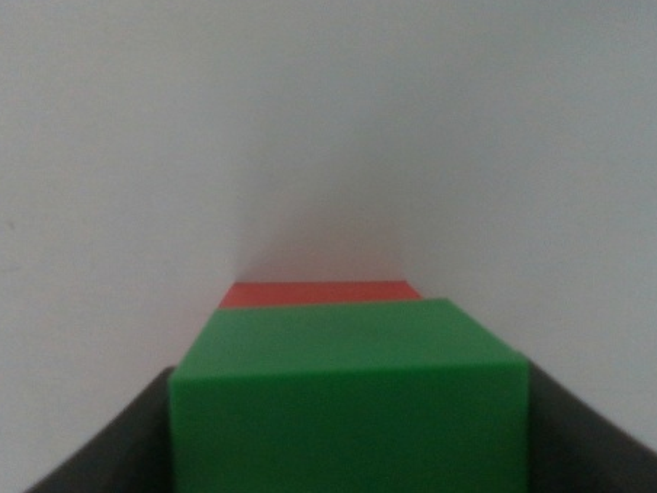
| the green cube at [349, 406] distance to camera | 10.0 cm |
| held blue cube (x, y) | can't see any held blue cube |
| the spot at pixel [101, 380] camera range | 18.0 cm |
